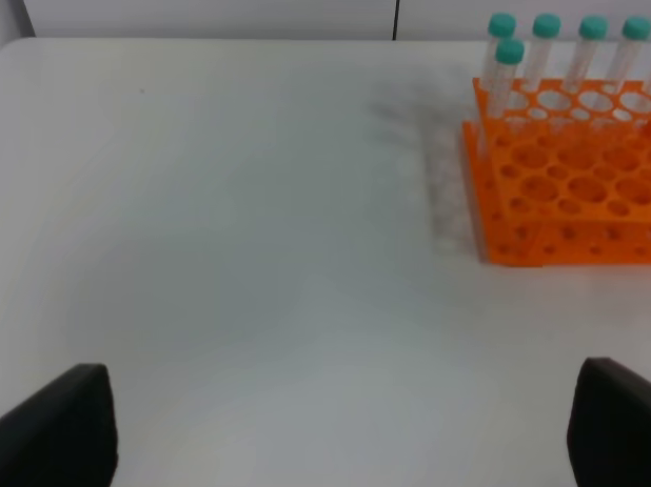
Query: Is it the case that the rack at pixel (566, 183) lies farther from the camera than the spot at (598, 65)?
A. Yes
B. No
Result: B
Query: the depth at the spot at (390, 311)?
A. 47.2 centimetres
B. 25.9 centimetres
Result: A
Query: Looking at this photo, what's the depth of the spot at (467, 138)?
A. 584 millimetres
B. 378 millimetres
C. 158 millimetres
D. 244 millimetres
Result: A
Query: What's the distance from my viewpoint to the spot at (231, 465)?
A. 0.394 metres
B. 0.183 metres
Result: A
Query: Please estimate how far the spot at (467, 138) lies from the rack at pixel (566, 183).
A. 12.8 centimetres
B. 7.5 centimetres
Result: A
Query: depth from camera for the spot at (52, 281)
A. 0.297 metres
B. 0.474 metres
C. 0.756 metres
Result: B
